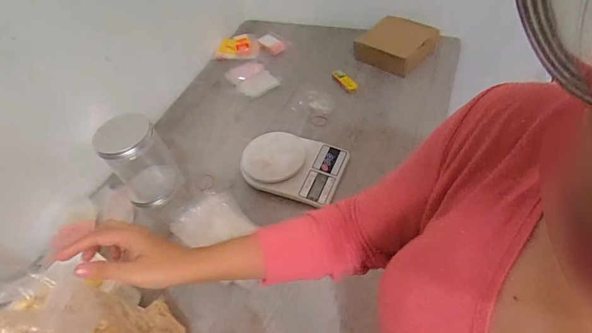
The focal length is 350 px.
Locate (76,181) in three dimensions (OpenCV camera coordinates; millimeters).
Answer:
(-476, 33, 764)

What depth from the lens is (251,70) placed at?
103.2 centimetres

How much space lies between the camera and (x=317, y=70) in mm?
1026

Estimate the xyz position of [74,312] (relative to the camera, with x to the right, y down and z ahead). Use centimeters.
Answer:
(-24.9, 16.4, 39.7)

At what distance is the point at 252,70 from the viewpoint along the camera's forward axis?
3.390 ft

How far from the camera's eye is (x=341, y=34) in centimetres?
113.7

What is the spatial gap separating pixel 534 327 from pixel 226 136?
0.728 metres

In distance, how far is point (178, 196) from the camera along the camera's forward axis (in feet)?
2.213

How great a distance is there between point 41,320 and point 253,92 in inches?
28.68

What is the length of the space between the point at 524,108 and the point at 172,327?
20.75 inches

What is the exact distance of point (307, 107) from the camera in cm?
89.3

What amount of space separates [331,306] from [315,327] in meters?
0.040

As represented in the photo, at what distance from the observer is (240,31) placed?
1.133 meters

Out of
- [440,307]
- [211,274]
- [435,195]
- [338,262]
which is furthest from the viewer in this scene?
[338,262]

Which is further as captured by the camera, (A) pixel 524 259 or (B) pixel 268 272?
(B) pixel 268 272

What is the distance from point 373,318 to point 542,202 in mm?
397

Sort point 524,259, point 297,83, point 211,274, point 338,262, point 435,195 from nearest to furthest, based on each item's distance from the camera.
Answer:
point 524,259
point 435,195
point 211,274
point 338,262
point 297,83

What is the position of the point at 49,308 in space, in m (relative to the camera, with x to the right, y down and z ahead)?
(-0.266, 0.153, 0.381)

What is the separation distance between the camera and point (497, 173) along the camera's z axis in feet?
0.803

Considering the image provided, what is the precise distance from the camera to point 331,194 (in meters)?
0.721

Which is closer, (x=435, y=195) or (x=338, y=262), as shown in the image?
(x=435, y=195)

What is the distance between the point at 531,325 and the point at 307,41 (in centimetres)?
105.4

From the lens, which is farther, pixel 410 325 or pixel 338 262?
pixel 338 262
